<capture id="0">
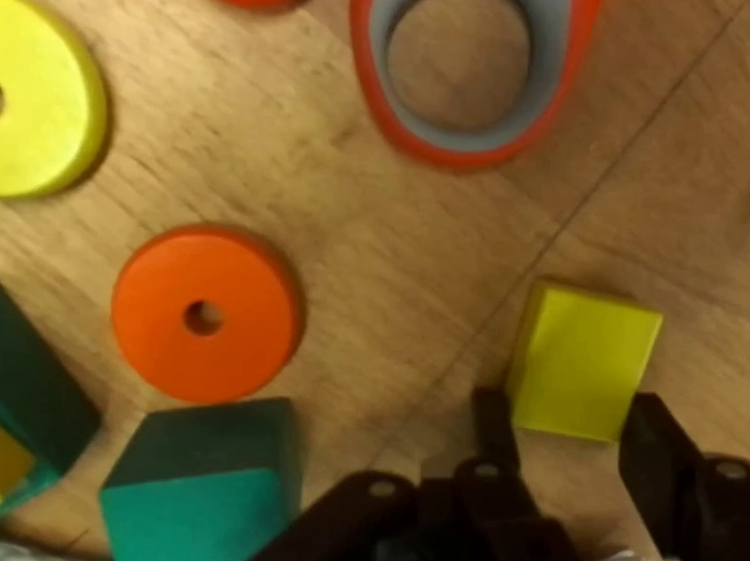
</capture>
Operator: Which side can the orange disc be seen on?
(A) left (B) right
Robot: A
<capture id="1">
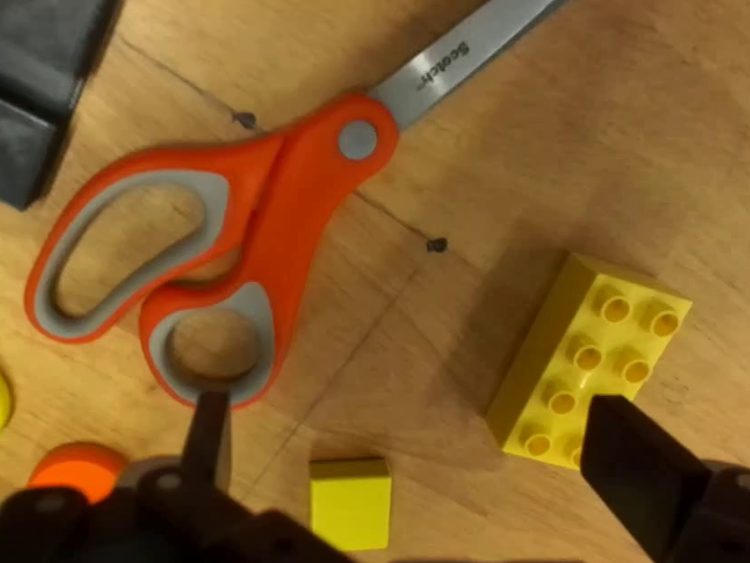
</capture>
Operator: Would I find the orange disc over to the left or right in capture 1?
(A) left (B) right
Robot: A
